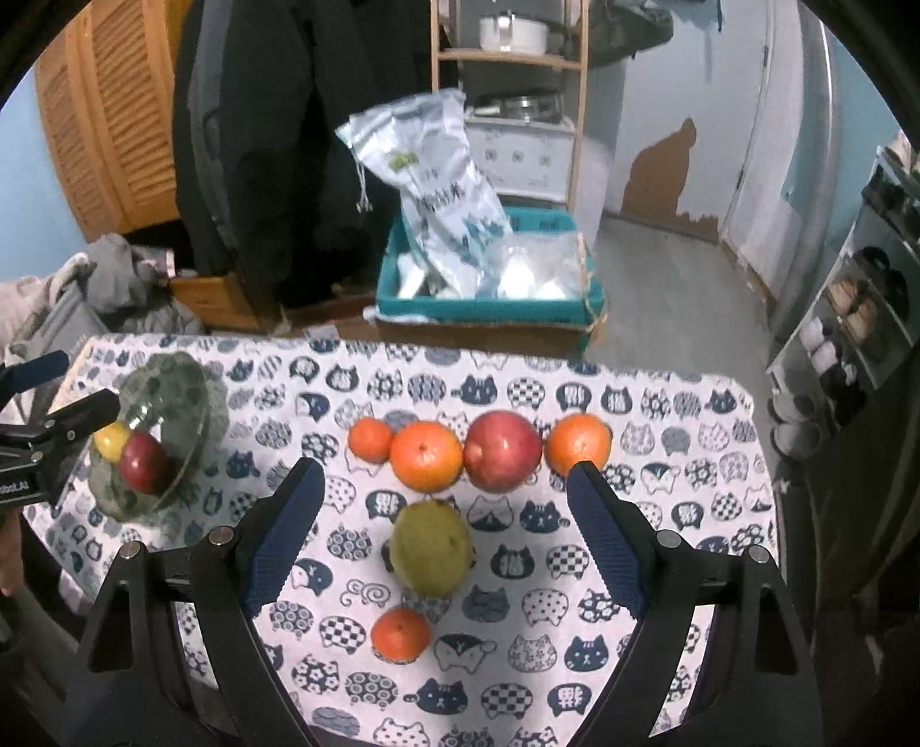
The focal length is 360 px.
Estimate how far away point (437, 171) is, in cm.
52.1
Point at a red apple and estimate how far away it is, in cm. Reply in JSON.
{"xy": [503, 450], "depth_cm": 28.3}
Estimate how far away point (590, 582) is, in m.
0.26
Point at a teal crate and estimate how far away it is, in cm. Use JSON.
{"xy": [573, 312], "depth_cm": 50.7}
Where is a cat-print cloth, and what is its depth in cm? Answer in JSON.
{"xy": [528, 642], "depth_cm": 22.8}
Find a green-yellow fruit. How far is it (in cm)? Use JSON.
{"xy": [429, 543], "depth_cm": 24.1}
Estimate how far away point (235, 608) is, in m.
0.05
